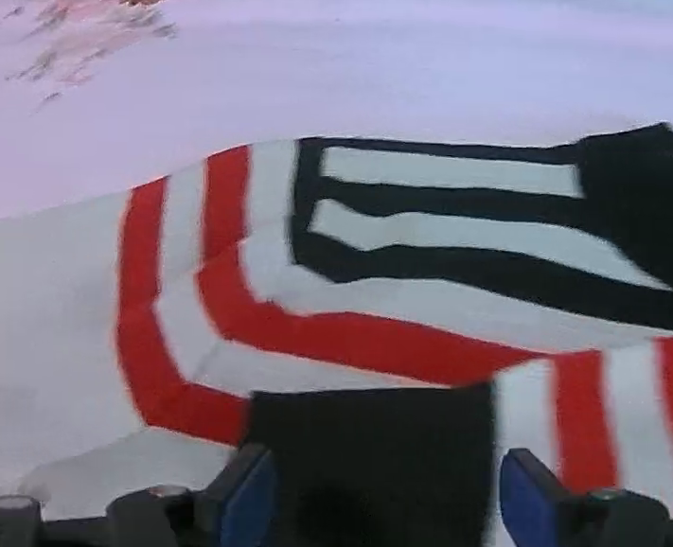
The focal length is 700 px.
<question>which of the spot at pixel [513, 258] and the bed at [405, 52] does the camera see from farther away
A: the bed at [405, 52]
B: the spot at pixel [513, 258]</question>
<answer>A</answer>
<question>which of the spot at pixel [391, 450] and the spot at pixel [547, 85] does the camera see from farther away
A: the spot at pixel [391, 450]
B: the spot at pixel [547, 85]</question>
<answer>B</answer>
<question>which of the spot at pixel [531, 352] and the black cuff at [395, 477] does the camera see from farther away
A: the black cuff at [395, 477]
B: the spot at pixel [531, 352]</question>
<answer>B</answer>
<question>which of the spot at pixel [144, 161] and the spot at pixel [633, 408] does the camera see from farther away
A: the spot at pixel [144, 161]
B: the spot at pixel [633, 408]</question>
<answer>A</answer>
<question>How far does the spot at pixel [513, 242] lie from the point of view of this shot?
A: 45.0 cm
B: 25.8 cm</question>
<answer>B</answer>
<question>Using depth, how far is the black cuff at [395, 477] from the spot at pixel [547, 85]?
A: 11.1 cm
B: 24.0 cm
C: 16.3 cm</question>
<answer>B</answer>
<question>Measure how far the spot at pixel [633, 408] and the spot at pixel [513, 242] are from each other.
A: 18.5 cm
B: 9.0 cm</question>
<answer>B</answer>
